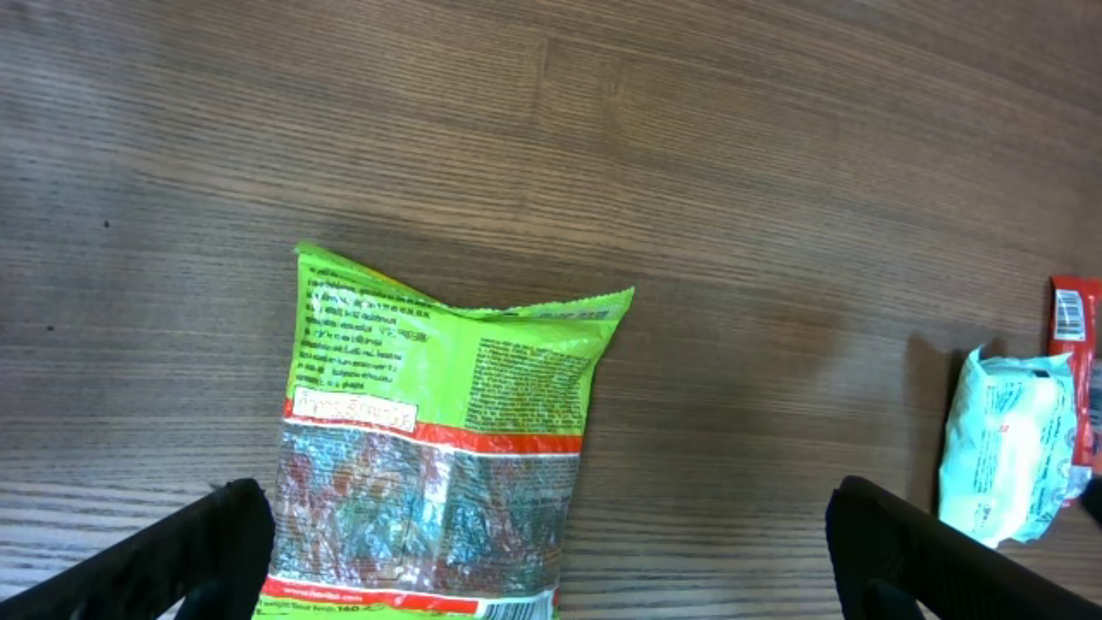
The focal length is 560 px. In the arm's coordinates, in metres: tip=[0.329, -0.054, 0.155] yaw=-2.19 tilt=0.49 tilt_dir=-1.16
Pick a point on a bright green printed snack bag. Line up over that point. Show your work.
Bright green printed snack bag: at (438, 390)
Where the gripper would land: (458, 381)
Offset right in the picture: about -0.008 m
Offset up in the picture: about -0.004 m
Picture right, in the arm's axes = (cos(yaw), sin(yaw)) = (cos(-2.19), sin(-2.19)) = (-0.580, -0.814)
Picture up, in the arm's axes = (-sin(yaw), cos(yaw)) = (0.814, -0.580)
Move = offset right * picture right + offset up * picture up = -0.008 * (-0.580, -0.814) + (-0.004) * (0.814, -0.580) = (0.001, 0.009) m
New position = tip + move = (0.329, -0.054) + (0.001, 0.009) = (0.330, -0.045) m
Distance to move = sqrt(0.001^2 + 0.009^2) = 0.009 m
Lined up to begin with (within 0.02 m)? 0.009 < 0.02, so yes
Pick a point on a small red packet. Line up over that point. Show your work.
Small red packet: at (1077, 291)
Where the gripper would land: (458, 381)
Offset right in the picture: about 0.407 m
Offset up in the picture: about 0.040 m
Picture right, in the arm's axes = (cos(yaw), sin(yaw)) = (cos(-2.19), sin(-2.19)) = (-0.580, -0.814)
Picture up, in the arm's axes = (-sin(yaw), cos(yaw)) = (0.814, -0.580)
Move = offset right * picture right + offset up * picture up = 0.407 * (-0.580, -0.814) + 0.040 * (0.814, -0.580) = (-0.203, -0.354) m
New position = tip + move = (0.329, -0.054) + (-0.203, -0.354) = (0.126, -0.408) m
Distance to move = sqrt((-0.203)^2 + (-0.354)^2) = 0.408 m
Lined up to begin with (within 0.02 m)? 0.408 >= 0.02, so no
